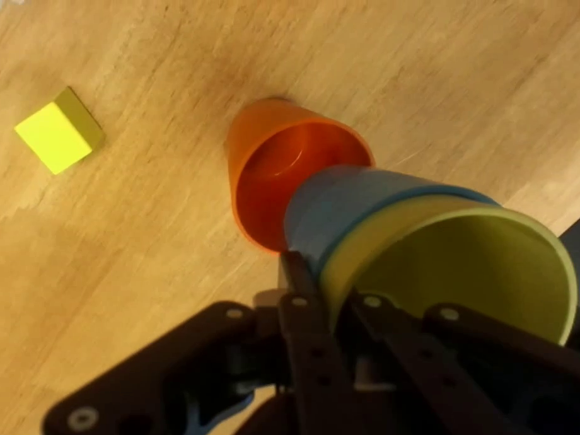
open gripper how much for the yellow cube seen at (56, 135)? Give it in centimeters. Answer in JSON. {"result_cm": 4.1}
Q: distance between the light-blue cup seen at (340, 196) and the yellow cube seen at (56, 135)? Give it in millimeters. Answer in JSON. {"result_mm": 168}
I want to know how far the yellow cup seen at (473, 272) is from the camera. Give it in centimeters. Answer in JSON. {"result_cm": 17.9}
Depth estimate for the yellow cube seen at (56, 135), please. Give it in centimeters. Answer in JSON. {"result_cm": 26.0}
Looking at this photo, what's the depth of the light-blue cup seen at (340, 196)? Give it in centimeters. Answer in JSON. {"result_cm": 17.1}
